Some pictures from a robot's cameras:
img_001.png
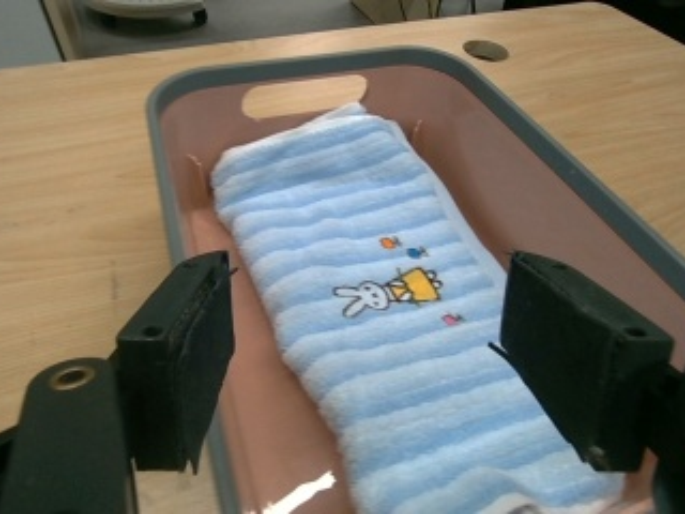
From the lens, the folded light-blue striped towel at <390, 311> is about 241 millimeters away.
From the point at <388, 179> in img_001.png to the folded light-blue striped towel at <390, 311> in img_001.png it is 98 millimeters.
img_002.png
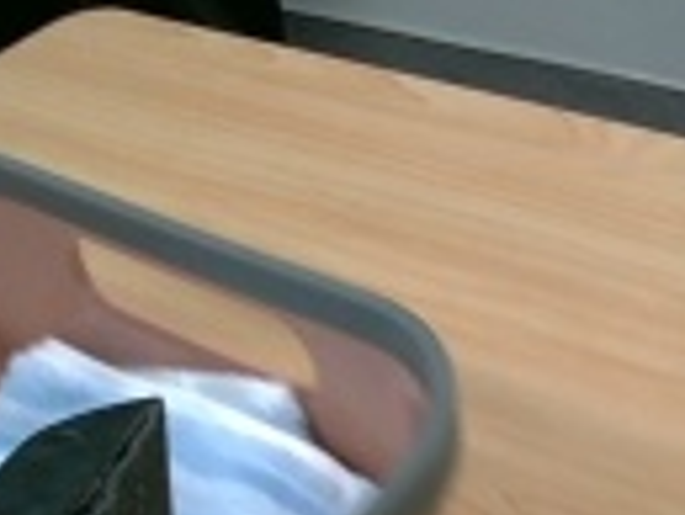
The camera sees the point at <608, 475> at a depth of 306 millimeters.
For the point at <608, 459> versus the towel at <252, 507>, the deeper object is the point at <608, 459>.
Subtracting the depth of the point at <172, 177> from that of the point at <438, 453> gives -265 millimeters.
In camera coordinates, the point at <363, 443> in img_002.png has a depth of 256 millimeters.
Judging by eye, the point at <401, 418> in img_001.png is 203 millimeters from the camera.
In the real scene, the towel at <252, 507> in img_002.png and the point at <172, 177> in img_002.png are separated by 235 millimeters, point to point.
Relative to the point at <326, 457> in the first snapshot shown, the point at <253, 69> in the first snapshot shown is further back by 58 millimeters.
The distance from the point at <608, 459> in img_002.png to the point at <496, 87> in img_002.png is 1371 millimeters.
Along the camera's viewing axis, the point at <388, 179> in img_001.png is 300 millimeters out.
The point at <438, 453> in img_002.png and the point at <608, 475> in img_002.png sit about 120 millimeters from each other.
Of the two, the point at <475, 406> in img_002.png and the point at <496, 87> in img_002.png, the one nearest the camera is the point at <475, 406> in img_002.png.
